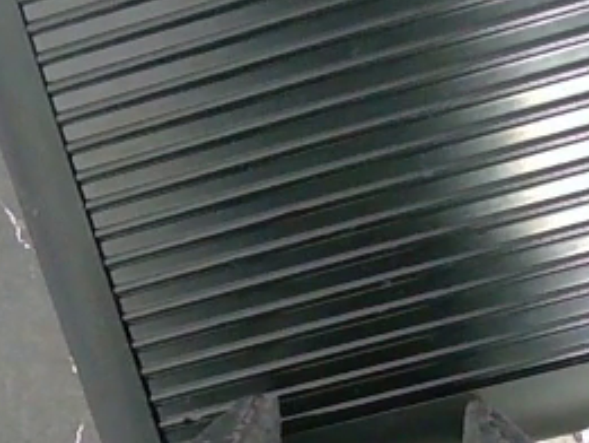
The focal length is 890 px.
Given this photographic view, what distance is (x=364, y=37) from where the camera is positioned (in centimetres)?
14.4

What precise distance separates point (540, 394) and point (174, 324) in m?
0.063

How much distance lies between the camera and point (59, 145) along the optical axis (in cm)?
15.3

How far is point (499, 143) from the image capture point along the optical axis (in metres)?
0.142

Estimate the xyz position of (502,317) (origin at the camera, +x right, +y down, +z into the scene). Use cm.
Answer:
(3.5, 1.6, 14.4)

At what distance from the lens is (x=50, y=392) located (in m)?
0.228

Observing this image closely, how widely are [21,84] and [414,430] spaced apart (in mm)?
87

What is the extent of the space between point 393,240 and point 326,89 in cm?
2.7

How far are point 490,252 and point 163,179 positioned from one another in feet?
0.183

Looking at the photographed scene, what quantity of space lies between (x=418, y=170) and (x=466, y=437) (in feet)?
0.147

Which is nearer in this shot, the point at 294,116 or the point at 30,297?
the point at 294,116

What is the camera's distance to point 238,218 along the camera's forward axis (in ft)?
0.489

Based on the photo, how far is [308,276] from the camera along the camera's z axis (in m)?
0.148

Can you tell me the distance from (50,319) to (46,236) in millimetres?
75

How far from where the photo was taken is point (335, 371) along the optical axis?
14.9cm

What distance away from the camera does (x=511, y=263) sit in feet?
0.469

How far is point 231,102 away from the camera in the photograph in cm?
14.9

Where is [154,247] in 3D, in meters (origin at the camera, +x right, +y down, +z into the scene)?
(-0.023, 0.005, 0.153)

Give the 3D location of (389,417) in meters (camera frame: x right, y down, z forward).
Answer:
(0.016, 0.033, 0.148)

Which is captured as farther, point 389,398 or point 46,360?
point 46,360
